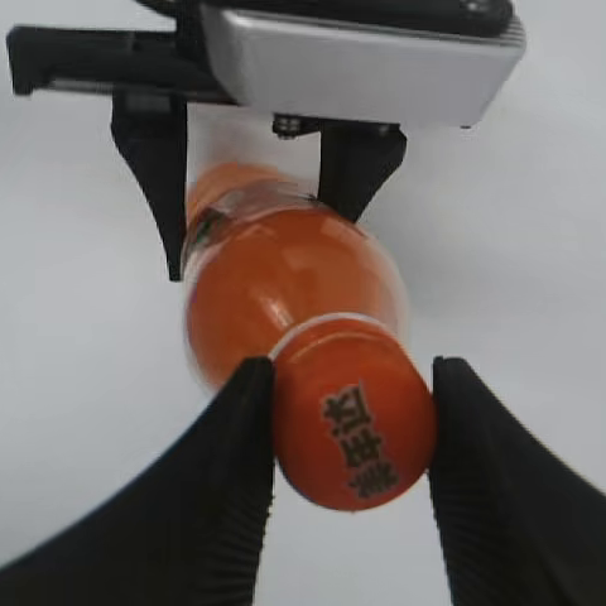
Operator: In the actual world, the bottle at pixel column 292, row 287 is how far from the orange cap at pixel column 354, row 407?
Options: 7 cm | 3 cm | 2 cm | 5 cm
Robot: 5 cm
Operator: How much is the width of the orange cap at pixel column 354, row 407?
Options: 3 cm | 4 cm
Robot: 3 cm
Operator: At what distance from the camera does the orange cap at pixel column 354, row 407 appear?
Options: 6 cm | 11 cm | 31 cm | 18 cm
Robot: 11 cm
